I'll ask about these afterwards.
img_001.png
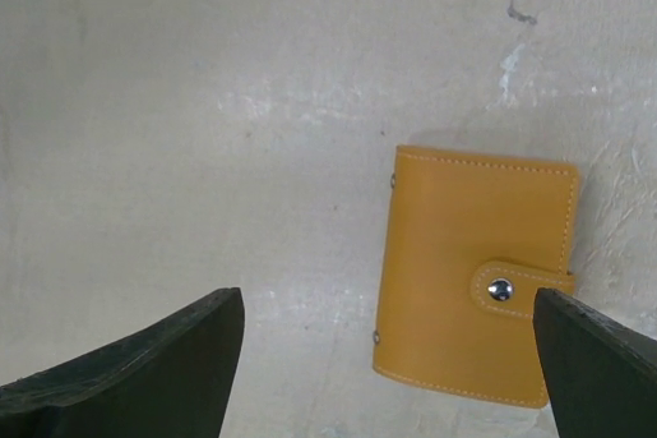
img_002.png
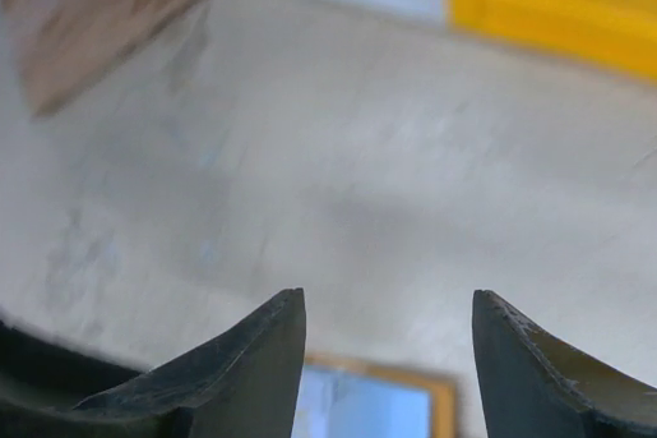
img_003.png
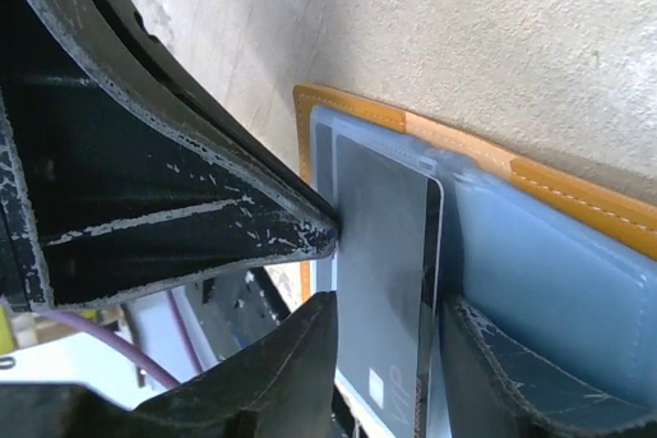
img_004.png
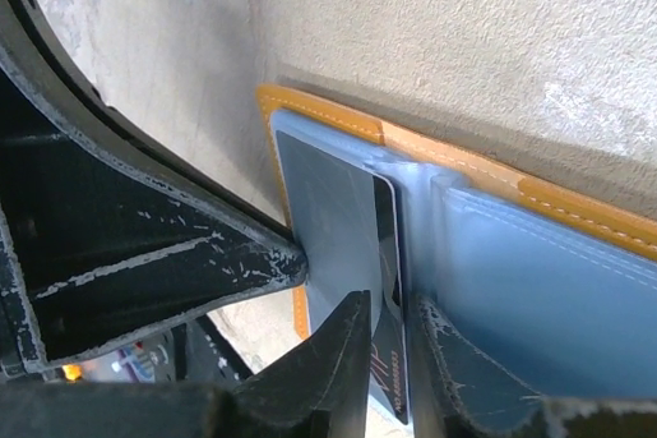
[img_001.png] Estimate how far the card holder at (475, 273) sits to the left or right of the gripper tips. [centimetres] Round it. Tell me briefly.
Laterally, the card holder at (475, 273) lies away from the gripper tips by 4 centimeters right.
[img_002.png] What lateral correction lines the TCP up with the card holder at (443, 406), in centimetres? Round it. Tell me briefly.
Measured left/right from the fingertips, the card holder at (443, 406) sits 3 centimeters right.
